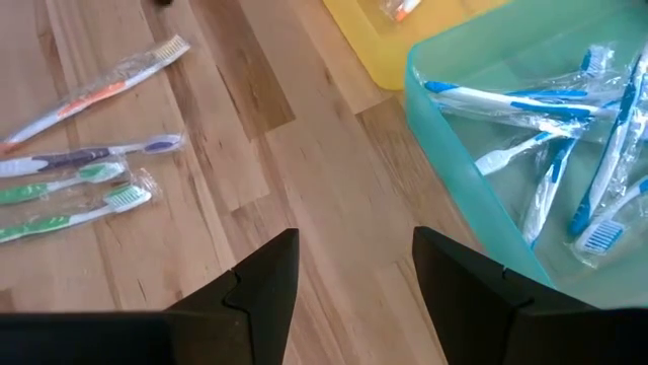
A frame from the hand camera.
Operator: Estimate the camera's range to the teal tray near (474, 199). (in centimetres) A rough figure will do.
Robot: 20 centimetres
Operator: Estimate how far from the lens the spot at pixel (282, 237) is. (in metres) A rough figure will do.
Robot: 0.09 metres
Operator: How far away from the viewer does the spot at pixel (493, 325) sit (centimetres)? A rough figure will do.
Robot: 6 centimetres
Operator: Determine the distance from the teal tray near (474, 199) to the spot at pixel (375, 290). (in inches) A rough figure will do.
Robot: 4 inches
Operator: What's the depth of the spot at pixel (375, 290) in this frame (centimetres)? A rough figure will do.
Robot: 23 centimetres
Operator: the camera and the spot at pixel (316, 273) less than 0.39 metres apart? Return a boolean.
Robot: true
